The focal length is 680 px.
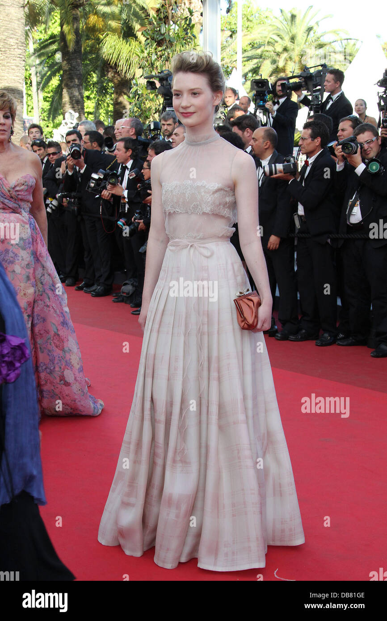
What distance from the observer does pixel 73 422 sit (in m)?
4.33

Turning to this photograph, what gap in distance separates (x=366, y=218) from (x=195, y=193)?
145 inches

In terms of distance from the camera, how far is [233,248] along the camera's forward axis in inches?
106

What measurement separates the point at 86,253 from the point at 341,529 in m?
7.05

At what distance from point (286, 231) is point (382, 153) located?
3.61 feet

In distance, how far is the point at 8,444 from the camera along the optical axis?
6.54 ft

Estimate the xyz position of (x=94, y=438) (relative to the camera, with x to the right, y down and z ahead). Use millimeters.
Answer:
(-589, 759, 4031)

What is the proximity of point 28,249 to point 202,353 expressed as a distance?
1837mm

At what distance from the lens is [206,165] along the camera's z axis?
258cm

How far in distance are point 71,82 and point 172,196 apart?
61.2 feet

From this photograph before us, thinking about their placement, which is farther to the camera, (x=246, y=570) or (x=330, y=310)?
(x=330, y=310)

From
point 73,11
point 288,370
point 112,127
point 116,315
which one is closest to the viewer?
point 288,370

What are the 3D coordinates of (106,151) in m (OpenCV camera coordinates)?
(-1.21, -2.22, 9.48)

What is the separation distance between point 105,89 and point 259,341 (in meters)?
29.4

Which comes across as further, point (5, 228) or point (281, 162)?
point (281, 162)

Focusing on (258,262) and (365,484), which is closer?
(258,262)

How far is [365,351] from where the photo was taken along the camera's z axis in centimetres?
600

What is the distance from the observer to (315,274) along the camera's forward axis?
6.31m

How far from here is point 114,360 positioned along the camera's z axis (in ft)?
19.0

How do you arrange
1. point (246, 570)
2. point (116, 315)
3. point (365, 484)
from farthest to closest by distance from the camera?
point (116, 315) > point (365, 484) > point (246, 570)

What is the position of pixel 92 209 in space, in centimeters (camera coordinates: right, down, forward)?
(-132, -131, 887)

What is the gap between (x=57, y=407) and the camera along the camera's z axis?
4.36 m

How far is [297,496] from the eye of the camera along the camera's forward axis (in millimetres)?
3273
